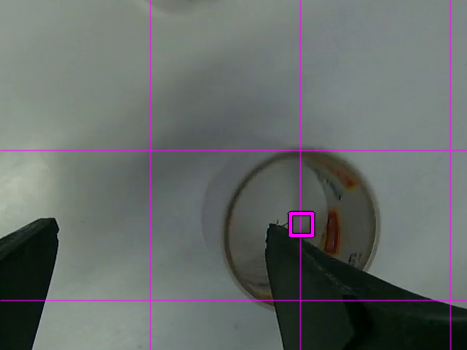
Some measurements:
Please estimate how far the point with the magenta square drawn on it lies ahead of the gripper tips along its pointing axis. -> ~6.1 centimetres
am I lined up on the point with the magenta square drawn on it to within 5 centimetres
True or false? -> false
